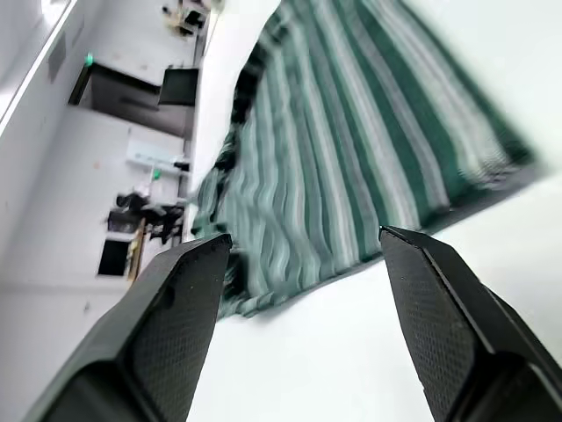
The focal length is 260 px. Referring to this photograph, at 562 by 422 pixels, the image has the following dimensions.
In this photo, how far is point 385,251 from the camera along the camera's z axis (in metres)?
0.10

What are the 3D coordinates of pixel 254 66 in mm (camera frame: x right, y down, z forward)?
(-59, -256, 428)

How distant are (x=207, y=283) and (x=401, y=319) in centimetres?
6.4

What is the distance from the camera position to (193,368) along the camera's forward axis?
7.2cm

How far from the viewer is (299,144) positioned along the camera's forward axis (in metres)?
0.28

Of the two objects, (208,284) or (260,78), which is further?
(260,78)

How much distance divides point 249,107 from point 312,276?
13.25 inches

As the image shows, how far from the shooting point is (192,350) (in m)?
0.07

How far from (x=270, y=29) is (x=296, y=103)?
19.0 cm

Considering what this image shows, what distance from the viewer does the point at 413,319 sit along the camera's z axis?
77 mm

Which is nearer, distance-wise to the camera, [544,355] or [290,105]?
[544,355]

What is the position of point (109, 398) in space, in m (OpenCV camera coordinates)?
(-0.034, 0.032, 0.049)

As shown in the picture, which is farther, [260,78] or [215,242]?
[260,78]

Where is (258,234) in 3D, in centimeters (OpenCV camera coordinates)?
(-4.0, 1.0, 32.8)

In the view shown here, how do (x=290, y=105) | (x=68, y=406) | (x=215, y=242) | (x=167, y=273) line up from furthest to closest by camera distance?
(x=290, y=105) → (x=215, y=242) → (x=167, y=273) → (x=68, y=406)

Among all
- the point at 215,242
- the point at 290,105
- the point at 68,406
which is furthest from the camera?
the point at 290,105

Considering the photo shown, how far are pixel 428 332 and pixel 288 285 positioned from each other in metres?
0.20

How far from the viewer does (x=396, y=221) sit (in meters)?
0.16

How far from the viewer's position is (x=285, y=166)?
299mm

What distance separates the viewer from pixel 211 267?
0.283 ft

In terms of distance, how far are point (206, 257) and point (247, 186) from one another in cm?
31.6

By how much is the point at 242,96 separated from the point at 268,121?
133 mm

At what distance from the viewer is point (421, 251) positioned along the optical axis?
0.07 metres
